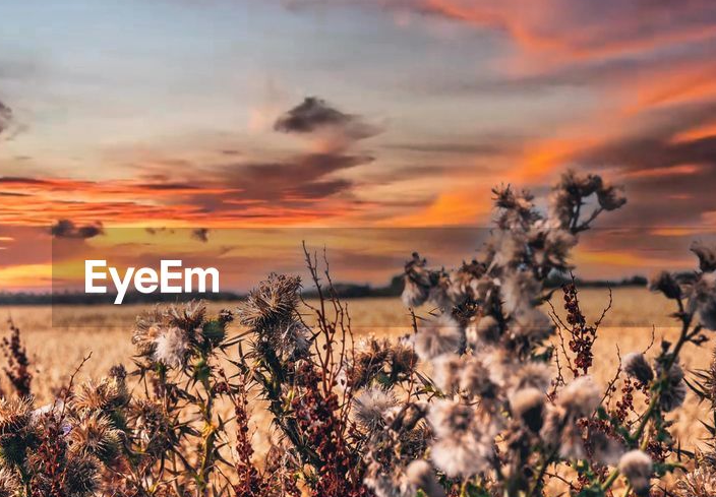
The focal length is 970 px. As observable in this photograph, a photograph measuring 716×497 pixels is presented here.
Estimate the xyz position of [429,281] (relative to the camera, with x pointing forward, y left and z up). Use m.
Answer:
(2.92, -0.21, -0.10)

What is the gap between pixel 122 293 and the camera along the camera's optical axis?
4.50 m

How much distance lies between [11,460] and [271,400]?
40.1 inches

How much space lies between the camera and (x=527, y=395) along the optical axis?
95.4 inches

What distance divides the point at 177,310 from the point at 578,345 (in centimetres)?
156

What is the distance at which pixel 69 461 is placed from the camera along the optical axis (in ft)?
11.6

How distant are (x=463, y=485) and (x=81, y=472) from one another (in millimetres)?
1507

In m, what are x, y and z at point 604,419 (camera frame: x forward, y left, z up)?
(3.40, -0.83, -0.59)

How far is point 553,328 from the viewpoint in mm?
2786

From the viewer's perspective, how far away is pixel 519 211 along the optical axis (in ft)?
9.56

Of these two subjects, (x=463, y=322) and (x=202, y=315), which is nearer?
(x=463, y=322)

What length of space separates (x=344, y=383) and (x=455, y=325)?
1.03 metres

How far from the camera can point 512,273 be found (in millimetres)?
2725

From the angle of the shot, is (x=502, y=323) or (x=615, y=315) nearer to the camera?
(x=502, y=323)

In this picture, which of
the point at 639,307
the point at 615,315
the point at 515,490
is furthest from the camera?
the point at 639,307

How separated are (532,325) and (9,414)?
1.99 metres

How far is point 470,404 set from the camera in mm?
3031

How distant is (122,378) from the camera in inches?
157

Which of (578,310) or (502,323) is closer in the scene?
(502,323)

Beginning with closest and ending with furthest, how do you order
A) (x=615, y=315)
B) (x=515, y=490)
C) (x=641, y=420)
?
(x=515, y=490) < (x=641, y=420) < (x=615, y=315)

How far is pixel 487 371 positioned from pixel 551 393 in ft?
6.41

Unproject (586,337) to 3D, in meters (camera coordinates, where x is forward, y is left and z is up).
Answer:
(3.96, -0.90, -0.36)

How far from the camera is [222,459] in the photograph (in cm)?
402
